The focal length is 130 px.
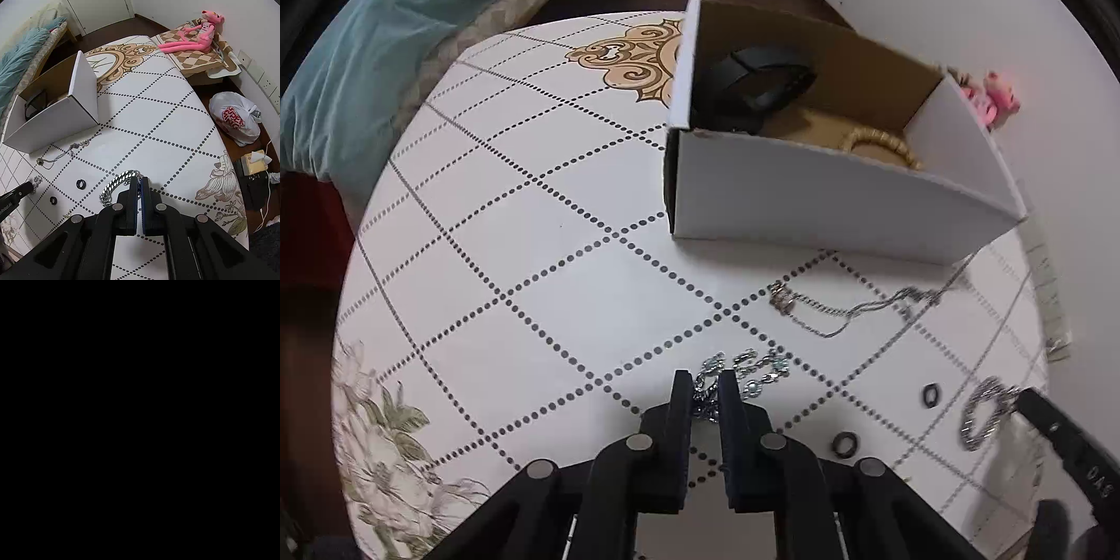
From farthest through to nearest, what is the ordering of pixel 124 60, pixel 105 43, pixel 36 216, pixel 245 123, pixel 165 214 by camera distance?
pixel 105 43 → pixel 245 123 → pixel 124 60 → pixel 36 216 → pixel 165 214

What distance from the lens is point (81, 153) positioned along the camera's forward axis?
0.566 ft

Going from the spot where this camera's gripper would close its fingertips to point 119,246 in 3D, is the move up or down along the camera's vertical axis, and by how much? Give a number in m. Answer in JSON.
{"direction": "down", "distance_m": 0.082}

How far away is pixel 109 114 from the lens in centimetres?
18.8

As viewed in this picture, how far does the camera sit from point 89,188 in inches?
5.96

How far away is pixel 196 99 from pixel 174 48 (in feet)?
1.898

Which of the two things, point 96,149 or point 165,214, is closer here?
point 165,214

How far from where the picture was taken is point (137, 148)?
16.0 cm

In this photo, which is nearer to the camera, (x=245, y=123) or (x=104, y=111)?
(x=104, y=111)

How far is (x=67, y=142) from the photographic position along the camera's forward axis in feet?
0.608

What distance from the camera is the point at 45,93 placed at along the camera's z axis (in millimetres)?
204

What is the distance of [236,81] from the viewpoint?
55.3cm

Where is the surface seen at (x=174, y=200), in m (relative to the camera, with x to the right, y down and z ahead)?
(0.037, 0.065, 0.129)

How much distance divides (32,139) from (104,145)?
12.8 cm

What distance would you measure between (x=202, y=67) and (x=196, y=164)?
54.3cm

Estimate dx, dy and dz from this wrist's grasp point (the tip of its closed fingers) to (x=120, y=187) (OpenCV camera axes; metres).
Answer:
(-0.022, 0.011, 0.018)

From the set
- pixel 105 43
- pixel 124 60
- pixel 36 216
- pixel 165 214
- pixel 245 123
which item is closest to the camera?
pixel 165 214

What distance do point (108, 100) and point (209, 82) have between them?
0.602 m

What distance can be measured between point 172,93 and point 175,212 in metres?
0.160

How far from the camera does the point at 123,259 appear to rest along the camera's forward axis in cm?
10.9

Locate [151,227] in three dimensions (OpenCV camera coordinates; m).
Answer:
(0.007, 0.050, 0.064)

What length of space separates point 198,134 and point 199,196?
0.243ft

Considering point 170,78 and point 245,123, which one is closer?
point 170,78

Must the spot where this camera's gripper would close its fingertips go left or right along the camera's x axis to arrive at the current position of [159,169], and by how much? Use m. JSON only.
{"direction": "right", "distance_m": 0.021}

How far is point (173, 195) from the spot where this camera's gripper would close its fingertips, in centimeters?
4.0

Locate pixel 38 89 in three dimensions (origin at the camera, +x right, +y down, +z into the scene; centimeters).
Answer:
(-20.7, -10.8, 19.9)

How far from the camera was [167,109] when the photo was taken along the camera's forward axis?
0.566 ft
